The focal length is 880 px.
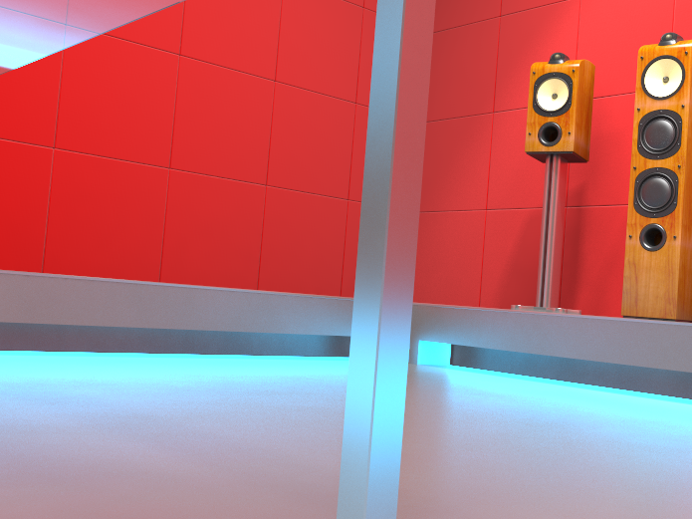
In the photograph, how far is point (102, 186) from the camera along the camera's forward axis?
371 cm

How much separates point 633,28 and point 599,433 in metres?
2.56

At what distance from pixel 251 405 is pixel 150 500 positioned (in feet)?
2.96

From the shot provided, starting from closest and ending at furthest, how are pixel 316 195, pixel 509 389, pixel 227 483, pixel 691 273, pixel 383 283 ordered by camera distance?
pixel 383 283, pixel 227 483, pixel 509 389, pixel 691 273, pixel 316 195

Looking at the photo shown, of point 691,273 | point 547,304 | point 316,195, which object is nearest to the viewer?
point 691,273

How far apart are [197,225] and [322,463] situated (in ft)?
9.14

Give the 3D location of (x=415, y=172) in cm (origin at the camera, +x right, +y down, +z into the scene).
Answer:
(4, -5, 50)

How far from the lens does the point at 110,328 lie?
3.10 metres

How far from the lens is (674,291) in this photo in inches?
118

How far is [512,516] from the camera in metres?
1.04

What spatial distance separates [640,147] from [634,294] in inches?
20.9

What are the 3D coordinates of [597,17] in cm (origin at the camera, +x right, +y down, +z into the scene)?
(116, -112, 401)

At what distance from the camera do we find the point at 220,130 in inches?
159

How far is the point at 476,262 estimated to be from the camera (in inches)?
176

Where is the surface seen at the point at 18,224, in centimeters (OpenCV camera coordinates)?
(-126, -13, 350)

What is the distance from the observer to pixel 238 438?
1477mm

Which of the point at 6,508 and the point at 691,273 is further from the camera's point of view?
the point at 691,273

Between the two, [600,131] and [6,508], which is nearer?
[6,508]

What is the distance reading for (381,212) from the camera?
1.63 feet

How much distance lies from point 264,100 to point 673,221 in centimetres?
202

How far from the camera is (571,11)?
4138 millimetres

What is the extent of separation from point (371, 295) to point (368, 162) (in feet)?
0.25

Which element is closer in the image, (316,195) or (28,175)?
(28,175)
